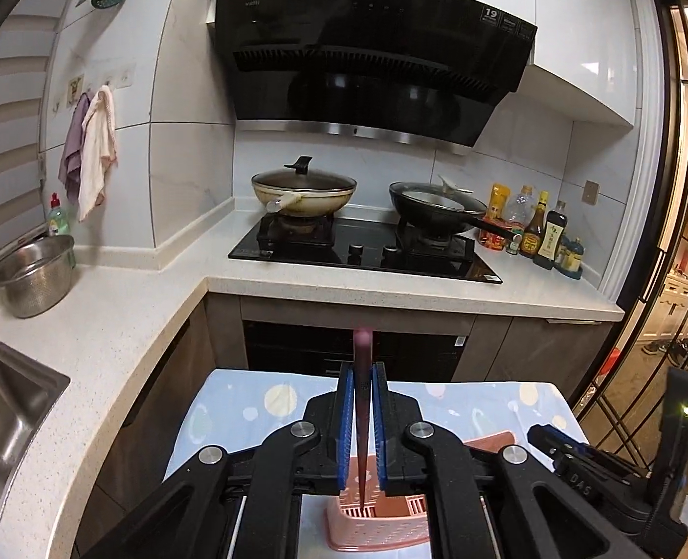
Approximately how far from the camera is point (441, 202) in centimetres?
84.8

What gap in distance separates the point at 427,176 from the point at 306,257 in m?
0.642

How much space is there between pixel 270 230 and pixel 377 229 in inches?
15.62

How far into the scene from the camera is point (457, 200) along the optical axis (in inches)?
33.42

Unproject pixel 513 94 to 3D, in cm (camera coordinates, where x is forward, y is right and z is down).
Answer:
(93.3, 68.6, -78.5)

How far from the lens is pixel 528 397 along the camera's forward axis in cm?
45.5

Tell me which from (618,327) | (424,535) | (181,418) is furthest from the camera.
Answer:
(618,327)

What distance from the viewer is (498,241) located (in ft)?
3.413

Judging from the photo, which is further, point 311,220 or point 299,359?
point 311,220

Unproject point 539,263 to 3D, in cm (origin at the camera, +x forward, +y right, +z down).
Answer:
(97.6, 74.2, -6.8)

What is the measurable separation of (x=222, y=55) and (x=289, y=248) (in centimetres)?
66.4

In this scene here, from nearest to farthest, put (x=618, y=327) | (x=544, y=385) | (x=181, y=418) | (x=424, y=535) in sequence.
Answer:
(x=424, y=535)
(x=544, y=385)
(x=181, y=418)
(x=618, y=327)

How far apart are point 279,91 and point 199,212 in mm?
477

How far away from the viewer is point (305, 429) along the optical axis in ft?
0.241

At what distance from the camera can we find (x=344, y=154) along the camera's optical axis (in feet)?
3.524

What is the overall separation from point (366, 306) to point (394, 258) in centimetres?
19.6

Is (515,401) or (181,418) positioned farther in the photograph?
(181,418)

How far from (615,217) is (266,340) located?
1259 millimetres

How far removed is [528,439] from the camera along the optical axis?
0.195m

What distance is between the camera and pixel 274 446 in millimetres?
66

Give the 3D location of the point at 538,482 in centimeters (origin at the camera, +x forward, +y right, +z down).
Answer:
(4.6, 4.4, 4.6)

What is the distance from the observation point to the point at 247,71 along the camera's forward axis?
0.773 m

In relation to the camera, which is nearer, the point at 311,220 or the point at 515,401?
the point at 515,401
